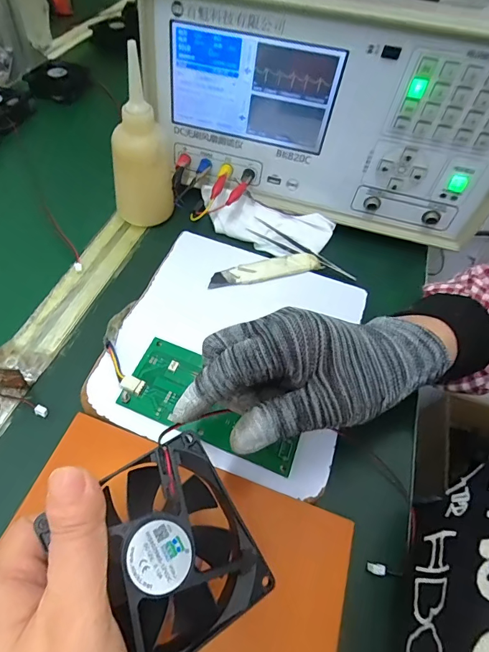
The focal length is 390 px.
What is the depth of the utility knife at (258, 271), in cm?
38.2
